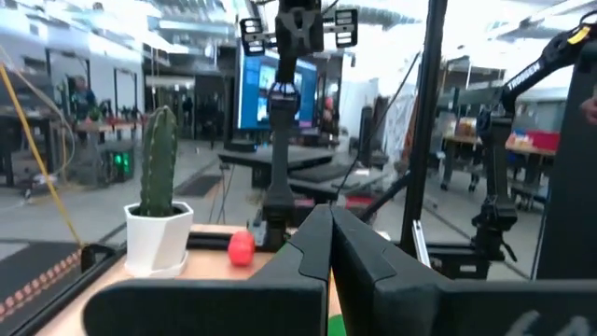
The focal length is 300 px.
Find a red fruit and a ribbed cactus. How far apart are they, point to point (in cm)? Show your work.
Red fruit: at (241, 246), depth ≈ 68.8 cm
Ribbed cactus: at (160, 141), depth ≈ 60.2 cm
Difference in the image plane ≈ 27.3 cm
Depth difference = 68.8 - 60.2 = 8.6 cm
Total distance = √(difference in the image plane² + depth difference²) = √(27.3² + 8.6²) = 28.6 cm
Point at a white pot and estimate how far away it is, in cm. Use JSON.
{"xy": [156, 234], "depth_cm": 59.8}
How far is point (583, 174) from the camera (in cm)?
193.8
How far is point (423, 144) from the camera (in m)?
0.763
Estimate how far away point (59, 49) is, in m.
4.165
